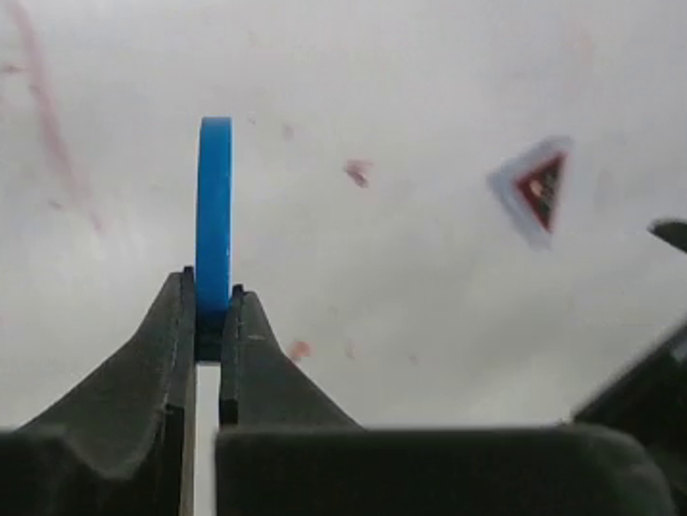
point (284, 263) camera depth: 351 millimeters
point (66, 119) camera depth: 266 millimeters
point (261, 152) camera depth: 330 millimeters
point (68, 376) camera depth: 288 millimeters
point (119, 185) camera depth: 286 millimeters
